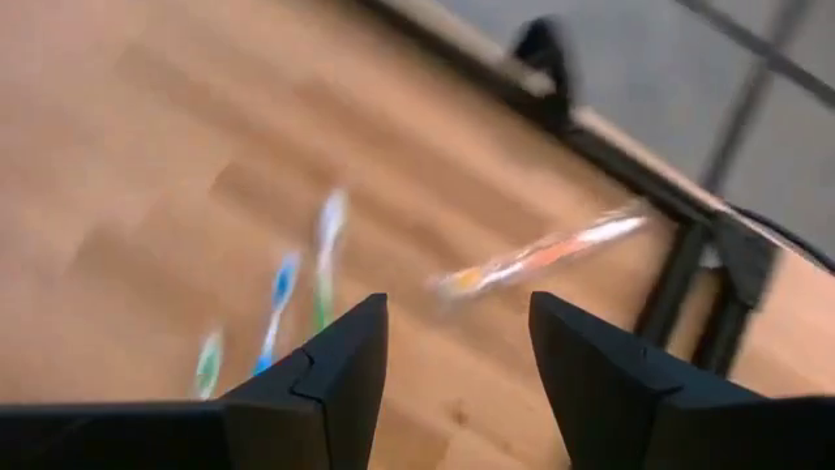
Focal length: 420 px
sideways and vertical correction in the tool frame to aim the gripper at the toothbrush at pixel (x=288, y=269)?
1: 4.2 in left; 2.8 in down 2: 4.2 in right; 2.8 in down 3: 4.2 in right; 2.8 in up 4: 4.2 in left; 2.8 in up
1

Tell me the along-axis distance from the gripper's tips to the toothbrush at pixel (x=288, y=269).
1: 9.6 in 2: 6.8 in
2

